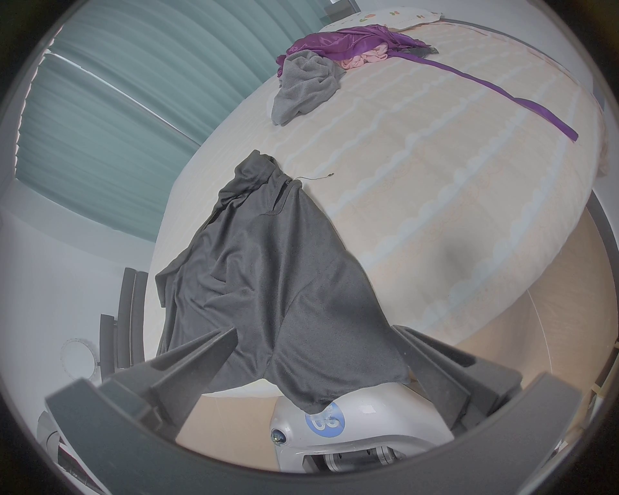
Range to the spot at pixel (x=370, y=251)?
16.5 centimetres
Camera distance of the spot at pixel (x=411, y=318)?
12.7 centimetres
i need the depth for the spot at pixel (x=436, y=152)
15.0 centimetres
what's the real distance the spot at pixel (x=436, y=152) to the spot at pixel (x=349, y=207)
12.8 centimetres
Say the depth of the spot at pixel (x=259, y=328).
19.3 centimetres
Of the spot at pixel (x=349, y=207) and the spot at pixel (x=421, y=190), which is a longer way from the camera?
the spot at pixel (x=349, y=207)
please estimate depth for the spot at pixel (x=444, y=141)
14.7 centimetres
